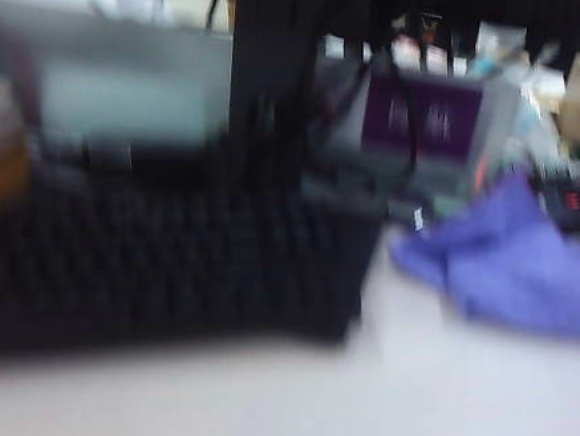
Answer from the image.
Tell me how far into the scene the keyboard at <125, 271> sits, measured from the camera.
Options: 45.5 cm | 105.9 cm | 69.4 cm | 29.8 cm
45.5 cm
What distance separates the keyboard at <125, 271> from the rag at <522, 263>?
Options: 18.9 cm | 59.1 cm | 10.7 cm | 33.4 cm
33.4 cm
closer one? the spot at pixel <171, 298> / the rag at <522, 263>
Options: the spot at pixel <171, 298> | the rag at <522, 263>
the spot at pixel <171, 298>
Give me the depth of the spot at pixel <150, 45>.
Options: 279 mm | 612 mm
612 mm
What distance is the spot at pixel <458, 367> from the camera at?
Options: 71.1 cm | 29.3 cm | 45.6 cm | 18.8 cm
45.6 cm
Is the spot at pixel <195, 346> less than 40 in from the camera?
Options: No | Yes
Yes
